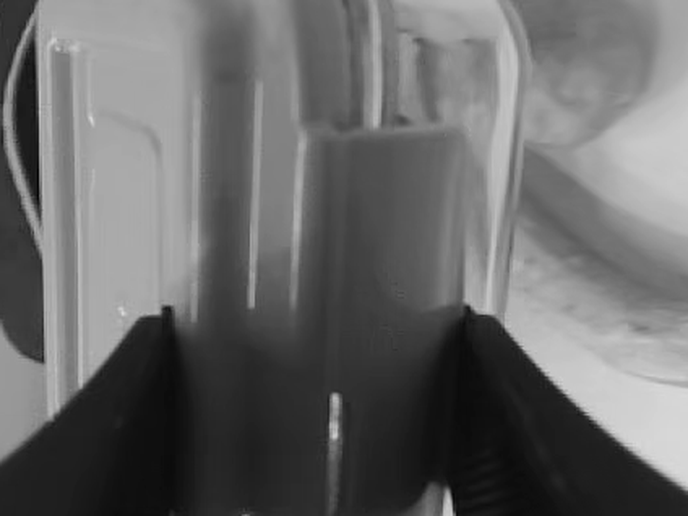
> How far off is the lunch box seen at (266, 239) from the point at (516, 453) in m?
roughly 0.038 meters
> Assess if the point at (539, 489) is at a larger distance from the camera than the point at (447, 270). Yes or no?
no
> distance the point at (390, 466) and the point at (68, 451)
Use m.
roughly 0.042 meters
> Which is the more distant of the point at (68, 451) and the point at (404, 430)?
the point at (404, 430)
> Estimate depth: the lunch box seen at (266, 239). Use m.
roughly 0.098 meters
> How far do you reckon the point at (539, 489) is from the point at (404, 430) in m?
roughly 0.030 meters
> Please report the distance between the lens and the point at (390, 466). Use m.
roughly 0.105 meters
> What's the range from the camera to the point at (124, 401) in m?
roughly 0.090 meters
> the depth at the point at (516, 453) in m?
roughly 0.083 meters
